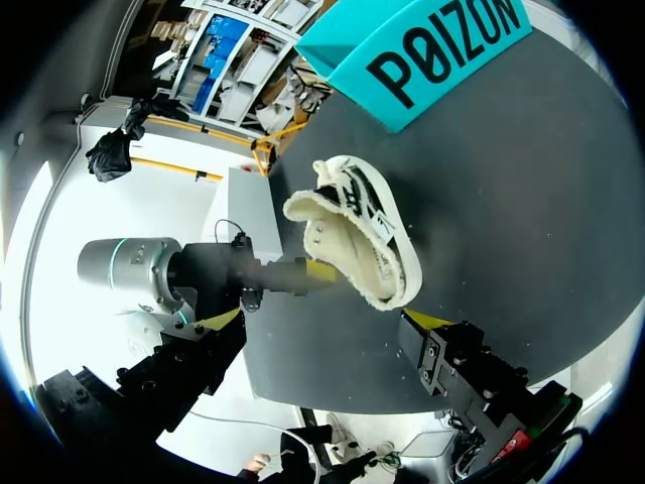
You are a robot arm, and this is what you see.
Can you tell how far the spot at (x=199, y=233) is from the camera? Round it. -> about 162cm
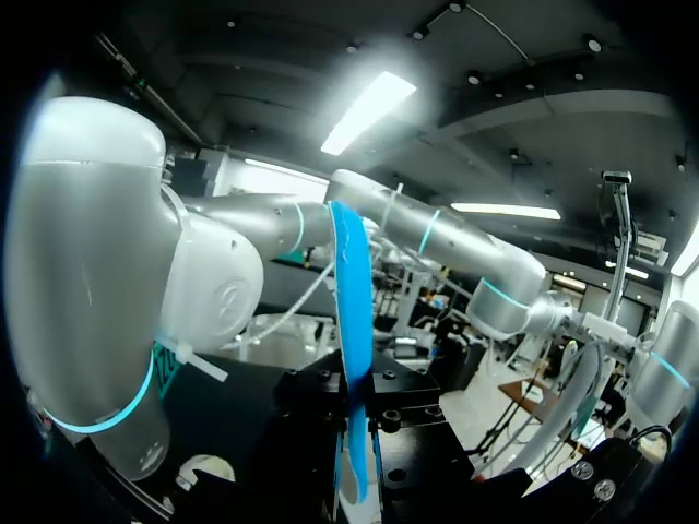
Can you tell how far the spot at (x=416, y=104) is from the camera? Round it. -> about 211cm
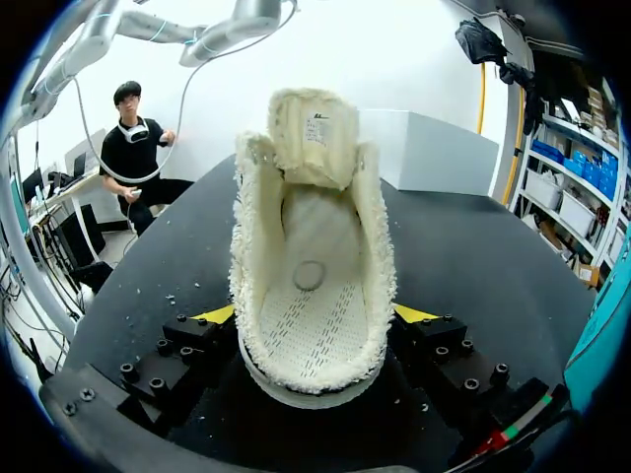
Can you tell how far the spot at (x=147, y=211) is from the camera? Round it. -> about 83cm
